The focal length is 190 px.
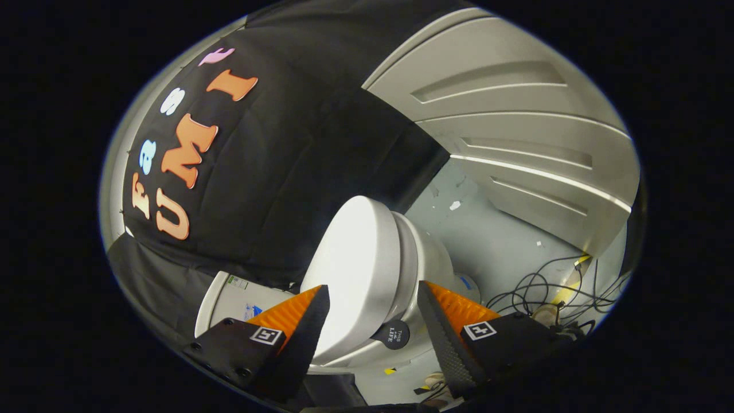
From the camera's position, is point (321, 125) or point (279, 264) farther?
point (279, 264)

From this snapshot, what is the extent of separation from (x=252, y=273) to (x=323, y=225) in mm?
665

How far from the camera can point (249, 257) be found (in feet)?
3.304

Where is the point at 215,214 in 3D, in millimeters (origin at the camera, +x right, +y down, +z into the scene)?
(-885, 0, 789)

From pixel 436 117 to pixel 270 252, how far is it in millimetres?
1170

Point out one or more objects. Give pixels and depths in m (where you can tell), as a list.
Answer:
- cables (545, 287)
- floor (493, 241): 0.483 m
- glossy white toilet lid (358, 269)
- bowl (427, 258)
- door (516, 132): 0.137 m
- small round black tag (391, 334)

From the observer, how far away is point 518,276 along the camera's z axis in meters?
0.357

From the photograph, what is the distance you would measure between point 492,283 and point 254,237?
1.156 m

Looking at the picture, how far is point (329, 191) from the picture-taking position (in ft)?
3.055

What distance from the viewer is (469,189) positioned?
669 mm

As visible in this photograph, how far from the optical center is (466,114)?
6.96 inches

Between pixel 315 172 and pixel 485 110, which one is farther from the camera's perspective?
pixel 315 172

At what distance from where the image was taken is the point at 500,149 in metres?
0.201

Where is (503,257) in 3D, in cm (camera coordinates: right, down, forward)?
(37.4, 14.2, 42.7)

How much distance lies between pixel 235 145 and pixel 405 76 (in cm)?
87.9

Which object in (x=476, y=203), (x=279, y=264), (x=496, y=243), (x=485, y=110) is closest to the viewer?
(x=485, y=110)

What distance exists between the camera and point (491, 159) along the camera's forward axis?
25.1cm

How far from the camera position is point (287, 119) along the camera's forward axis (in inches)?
27.16
